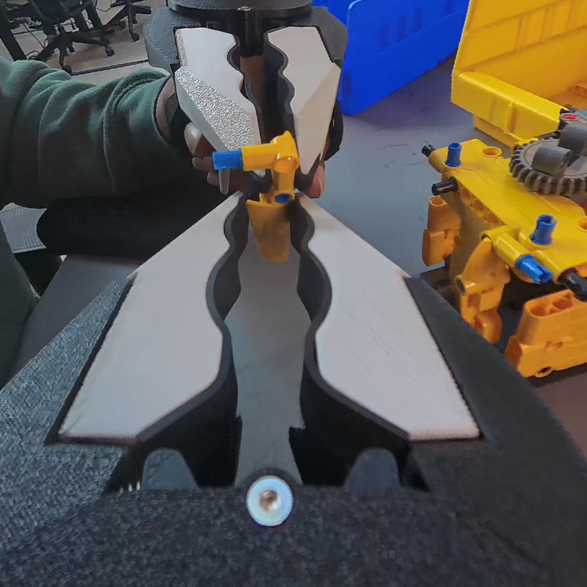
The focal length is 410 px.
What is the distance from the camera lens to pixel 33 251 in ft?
1.405

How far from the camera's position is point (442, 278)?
204mm

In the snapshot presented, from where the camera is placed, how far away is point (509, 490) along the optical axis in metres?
0.062

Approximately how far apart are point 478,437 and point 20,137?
37.0cm

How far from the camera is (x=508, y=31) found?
29.1 centimetres

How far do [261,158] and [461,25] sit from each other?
42.5cm

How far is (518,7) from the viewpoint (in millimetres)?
282

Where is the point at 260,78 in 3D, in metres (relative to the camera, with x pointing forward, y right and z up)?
(0.194, -0.018, 0.111)

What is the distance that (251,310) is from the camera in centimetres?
25.3

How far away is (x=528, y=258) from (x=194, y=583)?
0.117 metres

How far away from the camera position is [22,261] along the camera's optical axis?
0.434 meters

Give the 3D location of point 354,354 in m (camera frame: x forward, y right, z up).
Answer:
(0.079, 0.011, -0.010)

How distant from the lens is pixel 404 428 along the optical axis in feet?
0.225

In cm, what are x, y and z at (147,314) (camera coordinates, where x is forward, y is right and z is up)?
(8.4, -3.1, -0.4)

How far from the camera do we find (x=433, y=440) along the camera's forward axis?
0.223 feet

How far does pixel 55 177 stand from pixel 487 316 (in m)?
0.322
